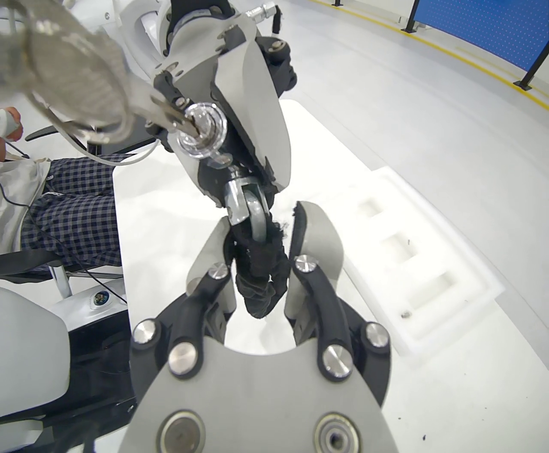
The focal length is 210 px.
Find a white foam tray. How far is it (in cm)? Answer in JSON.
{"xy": [420, 279], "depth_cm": 33.3}
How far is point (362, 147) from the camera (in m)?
1.325
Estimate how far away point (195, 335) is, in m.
0.064
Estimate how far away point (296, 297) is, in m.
0.086
